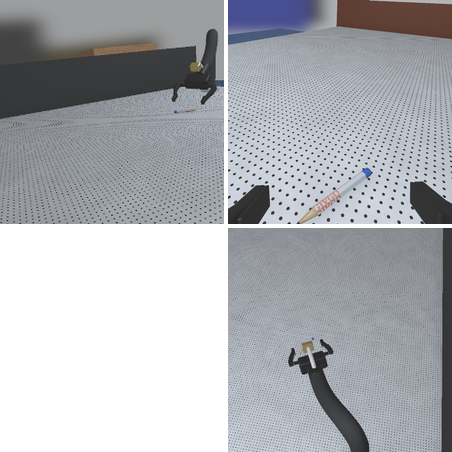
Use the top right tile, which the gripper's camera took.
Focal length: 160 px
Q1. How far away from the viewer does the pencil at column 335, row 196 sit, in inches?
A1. approximately 5.6 in

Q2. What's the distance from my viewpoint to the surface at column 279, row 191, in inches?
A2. approximately 6.0 in

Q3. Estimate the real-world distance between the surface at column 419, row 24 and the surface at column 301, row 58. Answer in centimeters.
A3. approximately 93.5 cm

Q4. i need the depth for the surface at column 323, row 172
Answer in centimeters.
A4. approximately 17.2 cm

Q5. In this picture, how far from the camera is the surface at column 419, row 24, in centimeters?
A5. approximately 106.5 cm

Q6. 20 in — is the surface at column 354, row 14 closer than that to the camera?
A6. no

